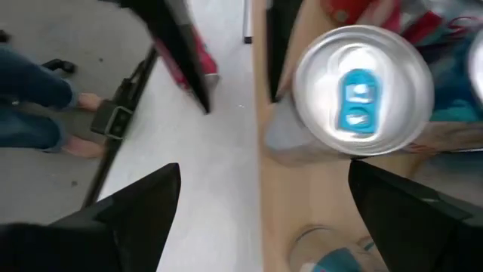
**So if I just push forward from here, do I pass within 4 cm of the blue can? Write 1 for yes and 0 for no.**
0

**How far away from the viewer does the blue can sit?**
approx. 10.3 cm

